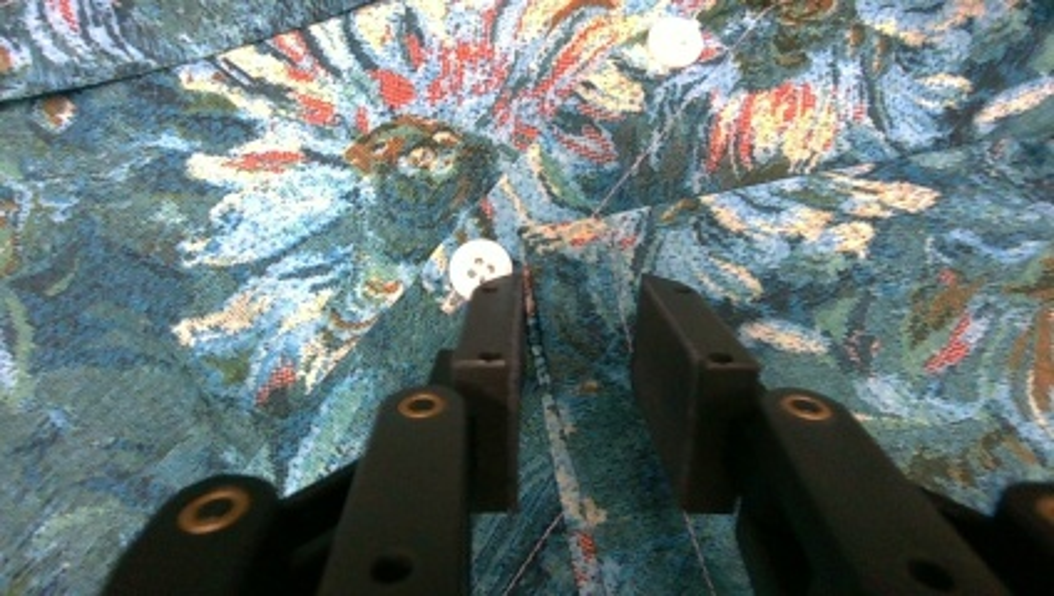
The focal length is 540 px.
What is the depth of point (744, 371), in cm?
7.0
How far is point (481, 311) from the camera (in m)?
0.085
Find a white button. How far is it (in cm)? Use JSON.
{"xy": [481, 264], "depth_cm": 11.2}
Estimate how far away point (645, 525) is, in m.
0.105
